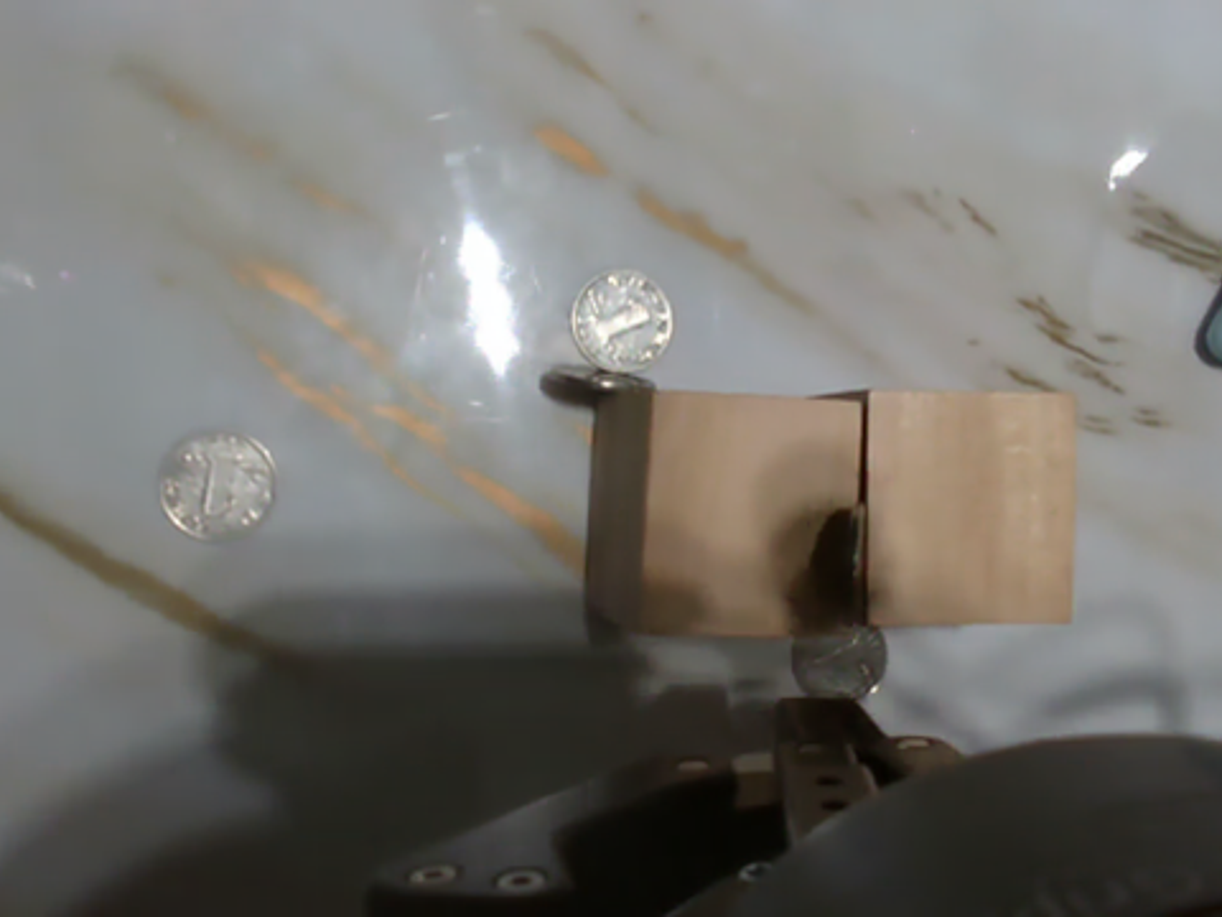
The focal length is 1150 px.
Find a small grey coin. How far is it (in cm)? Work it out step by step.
Pixel: (215, 467)
Edge pixels: (161, 487), (273, 487)
Span in pixels = 273 - 161 = 112 px
Physical span ≈ 2.4 cm
Distance from the camera = focal length × physical span / span in pixels = 1150 × 2.4 / 112 = 24.6 cm
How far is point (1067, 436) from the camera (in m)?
0.250
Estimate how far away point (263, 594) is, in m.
0.263
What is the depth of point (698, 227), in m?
0.283
